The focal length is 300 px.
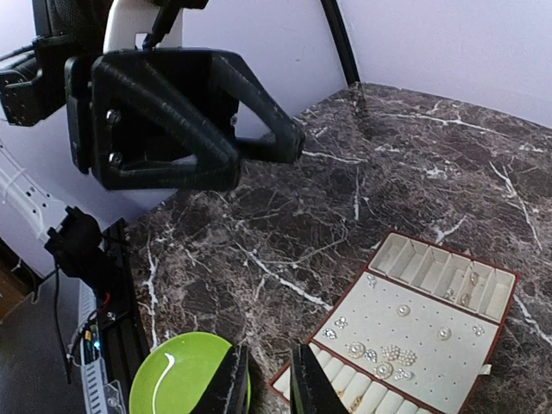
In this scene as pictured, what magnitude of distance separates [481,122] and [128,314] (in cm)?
67.2

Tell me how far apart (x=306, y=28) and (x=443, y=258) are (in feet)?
2.159

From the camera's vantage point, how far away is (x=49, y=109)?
0.608 feet

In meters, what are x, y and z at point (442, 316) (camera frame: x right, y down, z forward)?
(0.154, 0.096, 0.217)

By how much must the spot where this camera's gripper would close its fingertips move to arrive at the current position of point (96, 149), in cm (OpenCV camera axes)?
(-8.2, -8.0, 3.0)

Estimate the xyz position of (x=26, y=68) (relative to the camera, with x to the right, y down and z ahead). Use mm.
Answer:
(-195, -113, 165)

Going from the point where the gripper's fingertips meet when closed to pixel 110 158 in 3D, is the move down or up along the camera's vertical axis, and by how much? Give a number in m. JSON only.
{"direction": "up", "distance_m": 0.075}

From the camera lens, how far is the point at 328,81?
2.495 ft

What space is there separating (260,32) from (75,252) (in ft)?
1.974

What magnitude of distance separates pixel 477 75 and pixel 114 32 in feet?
2.036

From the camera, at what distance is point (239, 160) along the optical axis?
0.102 metres

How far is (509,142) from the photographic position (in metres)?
0.358

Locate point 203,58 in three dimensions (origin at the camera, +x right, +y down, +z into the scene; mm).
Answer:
(-36, -84, 148)

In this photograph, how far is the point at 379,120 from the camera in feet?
1.784

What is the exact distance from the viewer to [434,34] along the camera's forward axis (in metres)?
0.477

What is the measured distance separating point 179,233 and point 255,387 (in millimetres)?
317

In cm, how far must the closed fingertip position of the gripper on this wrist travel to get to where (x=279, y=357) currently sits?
20.6

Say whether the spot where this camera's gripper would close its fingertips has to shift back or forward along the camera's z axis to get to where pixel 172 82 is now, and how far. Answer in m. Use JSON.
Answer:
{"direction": "forward", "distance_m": 0.048}

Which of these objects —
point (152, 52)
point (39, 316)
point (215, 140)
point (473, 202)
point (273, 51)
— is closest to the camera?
point (215, 140)

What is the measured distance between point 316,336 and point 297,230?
173 millimetres

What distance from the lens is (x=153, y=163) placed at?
0.418 feet

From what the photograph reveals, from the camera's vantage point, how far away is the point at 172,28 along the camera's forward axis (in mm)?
143

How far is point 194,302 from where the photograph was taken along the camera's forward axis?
1.217 ft

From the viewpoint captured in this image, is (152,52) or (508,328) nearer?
(152,52)

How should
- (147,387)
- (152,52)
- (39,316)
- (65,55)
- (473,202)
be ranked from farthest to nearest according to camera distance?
(39,316) > (473,202) > (147,387) > (65,55) > (152,52)

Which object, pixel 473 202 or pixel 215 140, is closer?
pixel 215 140

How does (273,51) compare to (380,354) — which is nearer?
(380,354)
